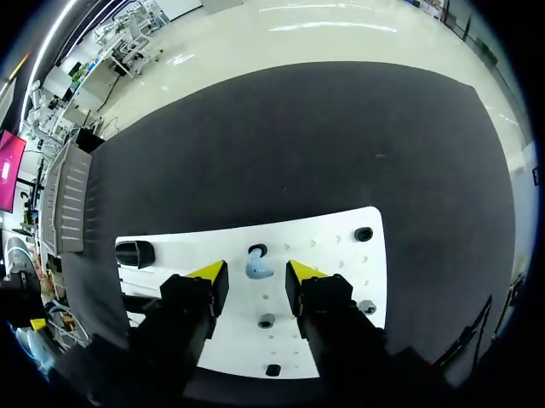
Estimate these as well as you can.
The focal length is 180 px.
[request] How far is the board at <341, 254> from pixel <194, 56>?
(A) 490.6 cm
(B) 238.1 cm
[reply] B
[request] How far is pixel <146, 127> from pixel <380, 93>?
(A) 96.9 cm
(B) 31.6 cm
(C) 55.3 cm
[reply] B
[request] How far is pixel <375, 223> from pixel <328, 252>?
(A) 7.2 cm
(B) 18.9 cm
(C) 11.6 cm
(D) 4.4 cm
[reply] D
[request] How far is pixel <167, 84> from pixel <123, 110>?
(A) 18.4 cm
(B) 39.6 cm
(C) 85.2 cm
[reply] C
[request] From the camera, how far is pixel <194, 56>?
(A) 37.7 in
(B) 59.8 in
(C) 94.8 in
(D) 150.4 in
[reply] B
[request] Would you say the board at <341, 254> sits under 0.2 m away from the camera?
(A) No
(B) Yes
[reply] B
